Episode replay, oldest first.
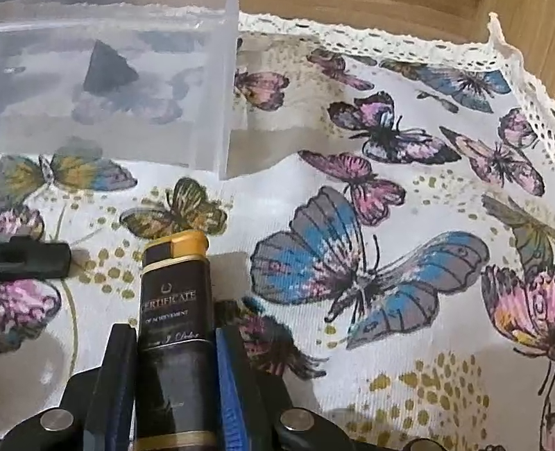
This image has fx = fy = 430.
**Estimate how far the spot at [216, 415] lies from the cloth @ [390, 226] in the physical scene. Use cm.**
approximately 12.2 centimeters

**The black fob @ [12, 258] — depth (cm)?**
approximately 14.0 centimeters

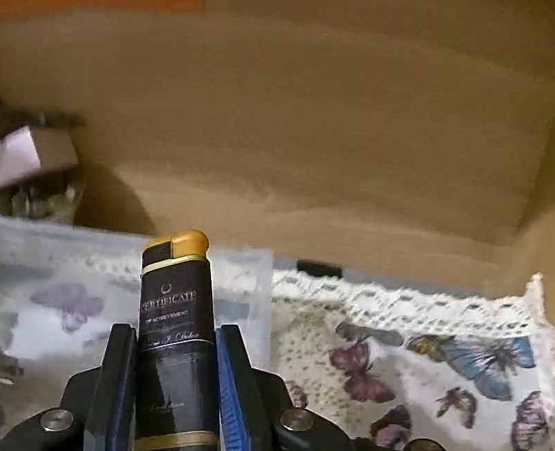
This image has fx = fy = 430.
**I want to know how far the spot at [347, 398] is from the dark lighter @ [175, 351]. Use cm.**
approximately 18.9 centimeters

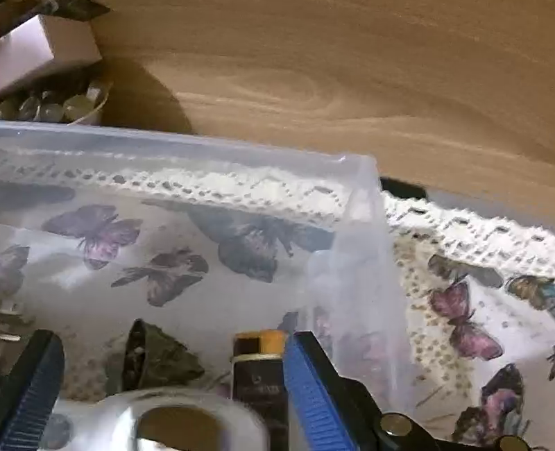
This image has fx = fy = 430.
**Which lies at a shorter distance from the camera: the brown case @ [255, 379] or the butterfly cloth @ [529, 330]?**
the brown case

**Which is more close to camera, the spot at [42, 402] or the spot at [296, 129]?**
the spot at [42, 402]

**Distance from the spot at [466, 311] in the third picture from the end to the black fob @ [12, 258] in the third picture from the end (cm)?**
approximately 16.7 centimeters

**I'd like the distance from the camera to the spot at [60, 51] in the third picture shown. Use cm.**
approximately 23.3 centimeters

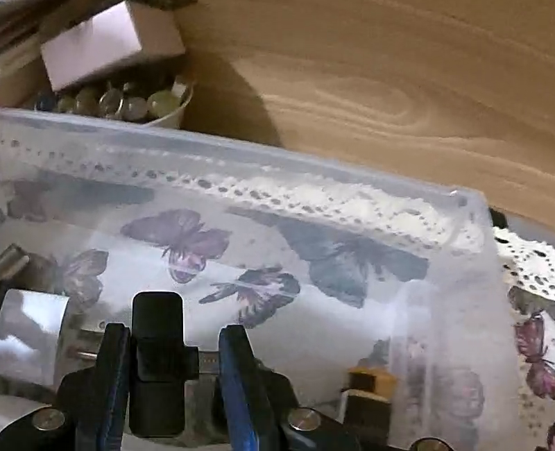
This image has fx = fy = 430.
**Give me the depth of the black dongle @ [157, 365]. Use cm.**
approximately 11.0 centimeters

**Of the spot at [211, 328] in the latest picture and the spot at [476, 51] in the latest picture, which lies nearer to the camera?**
the spot at [211, 328] in the latest picture

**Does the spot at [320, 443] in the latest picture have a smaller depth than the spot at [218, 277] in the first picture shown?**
yes

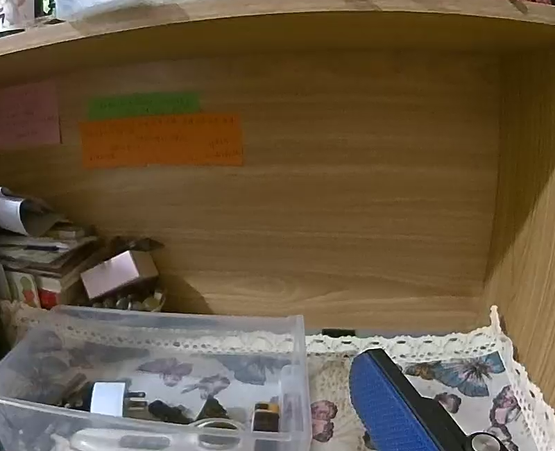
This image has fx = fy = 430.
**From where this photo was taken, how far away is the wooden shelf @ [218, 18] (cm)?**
approximately 25.7 centimeters

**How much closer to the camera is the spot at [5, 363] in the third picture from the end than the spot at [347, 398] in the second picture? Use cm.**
10.3 centimeters

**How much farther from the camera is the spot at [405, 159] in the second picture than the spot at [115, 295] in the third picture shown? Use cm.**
16.0 centimeters

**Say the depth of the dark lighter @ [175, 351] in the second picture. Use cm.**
approximately 10.7 centimeters

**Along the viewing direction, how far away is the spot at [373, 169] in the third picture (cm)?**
approximately 18.2 centimeters

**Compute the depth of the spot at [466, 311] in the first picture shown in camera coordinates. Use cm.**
approximately 13.7 centimeters

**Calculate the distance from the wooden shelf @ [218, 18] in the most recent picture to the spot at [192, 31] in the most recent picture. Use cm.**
approximately 4.7 centimeters

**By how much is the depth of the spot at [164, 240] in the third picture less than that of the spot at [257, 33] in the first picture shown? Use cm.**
11.1 centimeters

